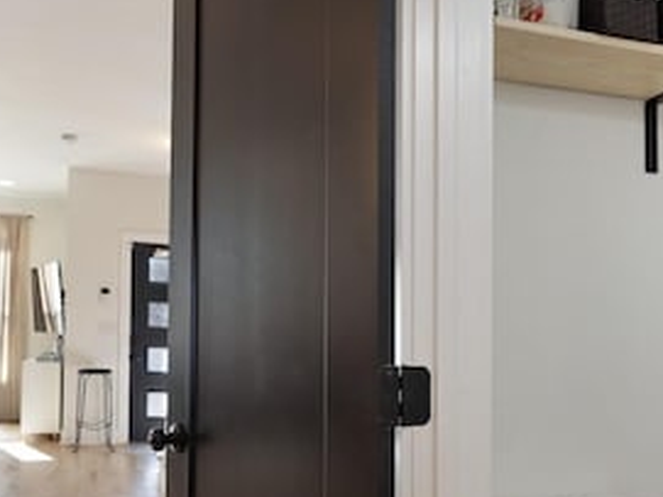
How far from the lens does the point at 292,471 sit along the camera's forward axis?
1200 mm

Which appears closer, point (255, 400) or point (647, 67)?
point (255, 400)

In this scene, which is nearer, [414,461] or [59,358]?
[414,461]

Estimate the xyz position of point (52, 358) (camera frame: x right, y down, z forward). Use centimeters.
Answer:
(-277, 110, 742)

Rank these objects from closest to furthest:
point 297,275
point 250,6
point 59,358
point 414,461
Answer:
point 414,461 < point 297,275 < point 250,6 < point 59,358

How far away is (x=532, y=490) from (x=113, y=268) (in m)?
6.14

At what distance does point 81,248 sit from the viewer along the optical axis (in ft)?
23.5

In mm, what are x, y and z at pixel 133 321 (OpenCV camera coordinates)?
(-1931, 724, 7326)

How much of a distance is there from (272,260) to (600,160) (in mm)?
928

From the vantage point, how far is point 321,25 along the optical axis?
4.02ft

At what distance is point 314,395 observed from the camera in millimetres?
1151

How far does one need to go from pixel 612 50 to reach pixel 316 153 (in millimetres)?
742

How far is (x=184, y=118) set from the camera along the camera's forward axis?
1.73 metres

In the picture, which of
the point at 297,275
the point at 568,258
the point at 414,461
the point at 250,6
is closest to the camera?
the point at 414,461

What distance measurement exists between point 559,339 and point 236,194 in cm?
81

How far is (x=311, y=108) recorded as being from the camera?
1.23 meters

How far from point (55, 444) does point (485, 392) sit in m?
6.72

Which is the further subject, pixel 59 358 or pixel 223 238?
pixel 59 358

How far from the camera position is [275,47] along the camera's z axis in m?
1.36

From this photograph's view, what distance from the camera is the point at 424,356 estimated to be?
41.2 inches

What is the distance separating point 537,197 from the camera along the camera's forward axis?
1750mm

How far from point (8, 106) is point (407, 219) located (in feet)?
16.7

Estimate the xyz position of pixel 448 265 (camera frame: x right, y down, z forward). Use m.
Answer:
(0.16, 0.03, 1.08)
